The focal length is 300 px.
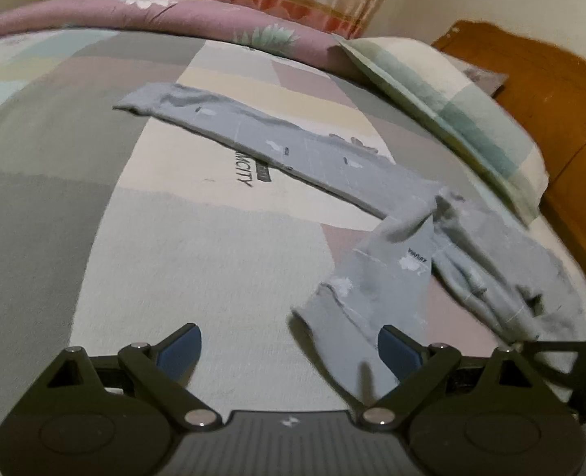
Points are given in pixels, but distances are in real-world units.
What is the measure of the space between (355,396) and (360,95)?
699mm

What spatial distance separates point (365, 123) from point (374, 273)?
0.391m

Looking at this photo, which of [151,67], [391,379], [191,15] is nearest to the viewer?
[391,379]

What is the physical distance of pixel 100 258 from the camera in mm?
155

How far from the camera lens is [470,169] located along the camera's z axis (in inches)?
24.63

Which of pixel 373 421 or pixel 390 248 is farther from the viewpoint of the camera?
pixel 390 248

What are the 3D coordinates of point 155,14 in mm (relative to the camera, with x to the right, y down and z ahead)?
(-353, -593, 569)

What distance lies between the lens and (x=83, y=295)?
0.135 metres

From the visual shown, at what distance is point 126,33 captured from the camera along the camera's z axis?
54.4 cm

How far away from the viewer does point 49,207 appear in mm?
161

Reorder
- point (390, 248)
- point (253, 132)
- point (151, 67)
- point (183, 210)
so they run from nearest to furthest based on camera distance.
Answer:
point (183, 210) < point (390, 248) < point (253, 132) < point (151, 67)

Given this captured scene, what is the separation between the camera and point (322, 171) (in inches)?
12.71

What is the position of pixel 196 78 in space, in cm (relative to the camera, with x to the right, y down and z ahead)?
(-14.7, -24.8, 40.6)

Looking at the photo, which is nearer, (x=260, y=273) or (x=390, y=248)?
(x=260, y=273)

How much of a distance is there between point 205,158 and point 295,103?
0.259 m

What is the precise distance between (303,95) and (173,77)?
23.2 centimetres

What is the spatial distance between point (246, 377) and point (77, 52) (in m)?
0.625

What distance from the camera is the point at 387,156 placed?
0.441m

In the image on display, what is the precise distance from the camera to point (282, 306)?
0.598 feet

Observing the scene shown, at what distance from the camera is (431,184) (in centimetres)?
41.3

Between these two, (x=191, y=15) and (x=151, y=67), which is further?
(x=191, y=15)

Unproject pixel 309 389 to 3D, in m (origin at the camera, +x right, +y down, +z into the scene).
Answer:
(0.009, 0.082, 0.149)

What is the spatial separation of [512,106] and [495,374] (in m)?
1.300
